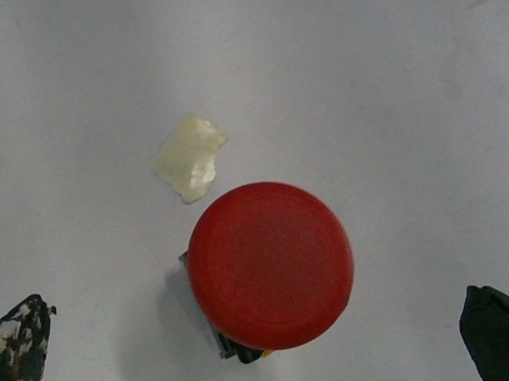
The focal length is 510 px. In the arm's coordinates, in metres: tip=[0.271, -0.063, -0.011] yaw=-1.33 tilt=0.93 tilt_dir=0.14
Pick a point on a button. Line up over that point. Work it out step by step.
Button: at (270, 265)
Going straight down, the gripper lands at: (256, 318)
Error right in the image ≈ 0.004 m
Error up in the image ≈ 0.010 m
Image right, in the arm's axes = (cos(yaw), sin(yaw)) = (cos(-1.33), sin(-1.33)) = (0.238, -0.971)
Image up, in the arm's axes = (-sin(yaw), cos(yaw)) = (0.971, 0.238)
Move = error right · image right + error up · image up = 0.004 · (0.238, -0.971) + 0.010 · (0.971, 0.238) = (0.011, -0.002) m
Goal = tip + move = (0.271, -0.063) + (0.011, -0.002) = (0.282, -0.065) m
Length of the move = √(0.011² + (-0.002)²) = 0.011 m
Lined up to begin with (within 0.02 m)? 0.011 < 0.02, so yes
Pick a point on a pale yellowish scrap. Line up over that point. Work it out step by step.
Pale yellowish scrap: at (190, 158)
Going straight down, the gripper lands at: (256, 318)
Error right in the image ≈ -0.009 m
Error up in the image ≈ 0.070 m
Image right, in the arm's axes = (cos(yaw), sin(yaw)) = (cos(-1.33), sin(-1.33)) = (0.238, -0.971)
Image up, in the arm's axes = (-sin(yaw), cos(yaw)) = (0.971, 0.238)
Move = error right · image right + error up · image up = -0.009 · (0.238, -0.971) + 0.070 · (0.971, 0.238) = (0.066, 0.025) m
Goal = tip + move = (0.271, -0.063) + (0.066, 0.025) = (0.337, -0.038) m
Length of the move = √(0.066² + 0.025²) = 0.071 m
Lined up to begin with (within 0.02 m)? 0.071 ≥ 0.02, so no
